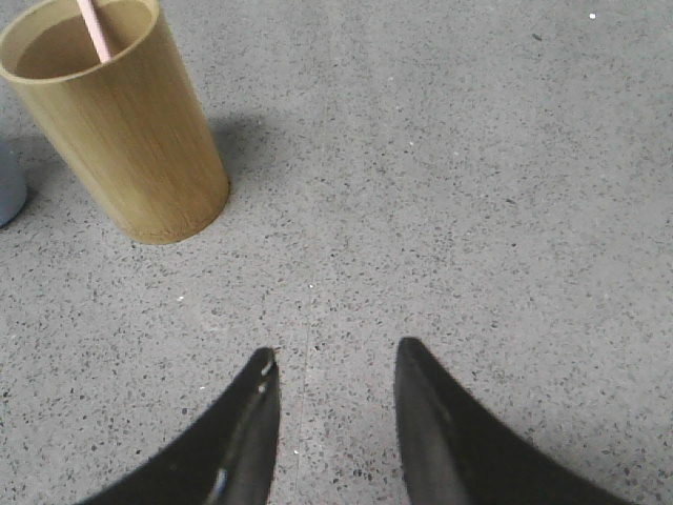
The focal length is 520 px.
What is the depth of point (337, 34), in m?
0.449
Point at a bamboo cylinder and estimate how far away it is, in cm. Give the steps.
Pixel: (121, 126)
Edge pixels: (53, 145), (193, 87)
Size in the image = √((193 − 53)² + (145 − 87)²) = 152 px
True size ≈ 7.6 cm
Depth = focal length × true size / size in the image = 520 × 7.6 / 152 = 26.0 cm
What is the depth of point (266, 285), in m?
0.308
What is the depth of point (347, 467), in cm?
24.6
